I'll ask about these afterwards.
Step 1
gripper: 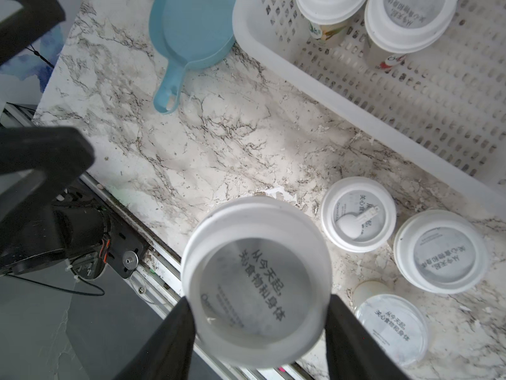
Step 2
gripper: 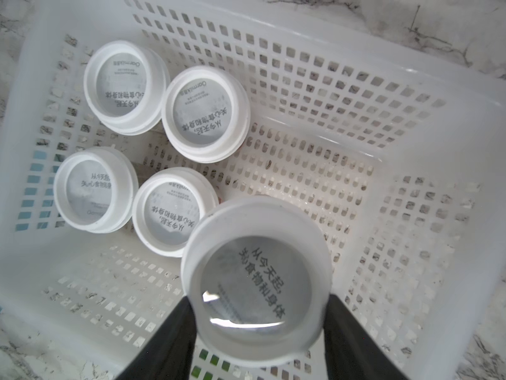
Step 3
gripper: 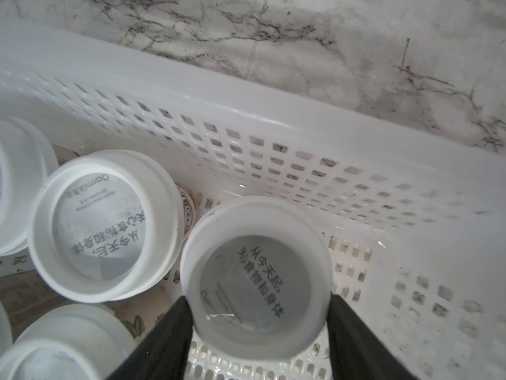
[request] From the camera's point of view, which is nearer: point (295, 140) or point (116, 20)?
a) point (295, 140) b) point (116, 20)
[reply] a
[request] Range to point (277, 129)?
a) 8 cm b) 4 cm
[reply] a
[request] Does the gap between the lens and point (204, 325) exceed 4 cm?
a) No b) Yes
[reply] b
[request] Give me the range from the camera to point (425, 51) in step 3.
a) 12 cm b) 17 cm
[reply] b
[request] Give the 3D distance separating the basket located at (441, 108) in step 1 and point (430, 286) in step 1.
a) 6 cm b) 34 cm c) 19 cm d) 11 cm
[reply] c
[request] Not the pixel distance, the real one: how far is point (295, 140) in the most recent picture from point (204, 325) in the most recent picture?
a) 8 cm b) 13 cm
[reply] a
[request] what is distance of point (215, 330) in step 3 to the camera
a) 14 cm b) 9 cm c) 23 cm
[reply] b
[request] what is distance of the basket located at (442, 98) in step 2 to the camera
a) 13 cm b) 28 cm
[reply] a
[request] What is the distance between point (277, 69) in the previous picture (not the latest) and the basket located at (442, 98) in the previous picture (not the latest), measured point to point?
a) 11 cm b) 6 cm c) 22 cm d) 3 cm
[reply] a
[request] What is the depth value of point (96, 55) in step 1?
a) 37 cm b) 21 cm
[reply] a
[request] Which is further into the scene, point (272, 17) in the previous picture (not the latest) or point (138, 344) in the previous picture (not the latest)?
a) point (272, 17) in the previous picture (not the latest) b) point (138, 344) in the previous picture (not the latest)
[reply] b
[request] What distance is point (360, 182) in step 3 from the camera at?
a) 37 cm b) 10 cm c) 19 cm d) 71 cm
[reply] b
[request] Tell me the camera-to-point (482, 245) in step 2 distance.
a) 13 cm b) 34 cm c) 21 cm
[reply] a
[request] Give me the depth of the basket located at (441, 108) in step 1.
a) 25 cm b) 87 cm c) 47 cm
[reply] a
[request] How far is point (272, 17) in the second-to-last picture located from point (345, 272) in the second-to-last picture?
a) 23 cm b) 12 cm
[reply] a
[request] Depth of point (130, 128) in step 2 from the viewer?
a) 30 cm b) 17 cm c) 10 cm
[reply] b
